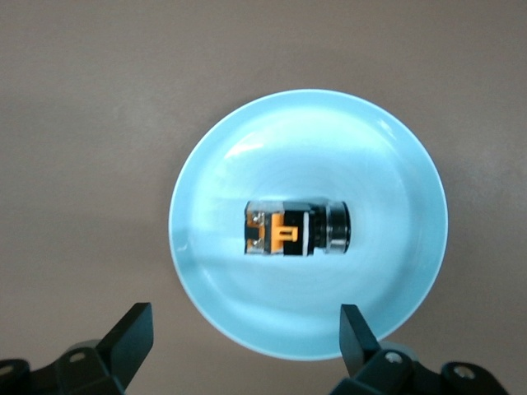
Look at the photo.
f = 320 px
| the plate at x=395, y=164 fingertip range (millimetres) | 139 |
| sideways and up-down fingertip shift to the switch at x=296, y=230 (millimetres) | right 29, up 42 |
| the switch at x=296, y=230 forward distance from tips along the gripper's pointing direction (millimetres) | 34 |
